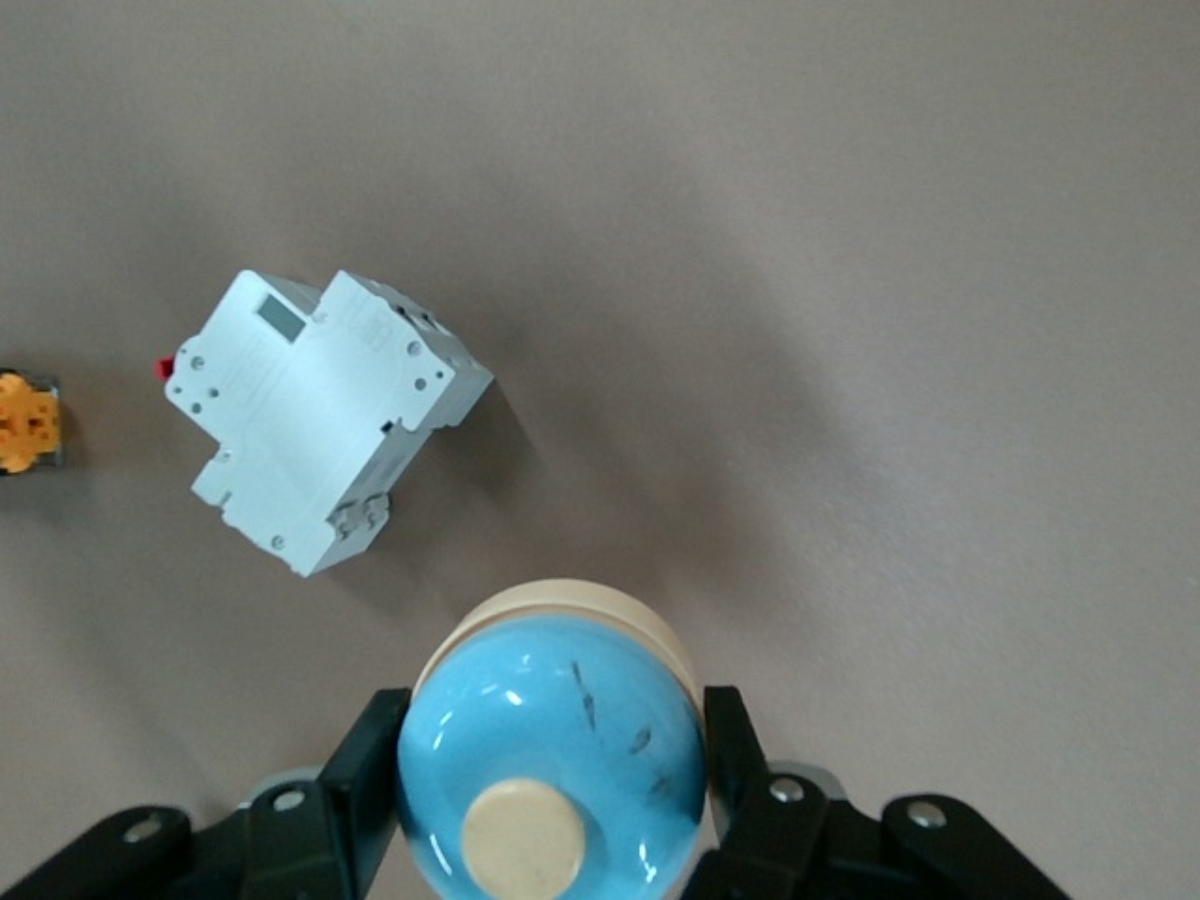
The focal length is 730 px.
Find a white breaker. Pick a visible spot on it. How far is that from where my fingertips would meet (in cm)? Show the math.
Where the fingertips would meet: at (556, 717), depth ~ 16.4 cm
White breaker: at (319, 392), depth ~ 19.5 cm
Ahead = object depth - fingertip depth = 19.5 - 16.4 = 3.1 cm
Right of the fingertips ~ -6.6 cm
Down from the fingertips ~ -7.6 cm
Distance = sqrt(ahead**2 + right**2 + down**2) = sqrt(3.1**2 + (-6.6)**2 + (-7.6)**2) = 10.5 cm
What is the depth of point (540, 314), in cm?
21.9
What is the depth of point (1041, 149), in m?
0.20
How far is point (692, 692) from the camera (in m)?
0.14
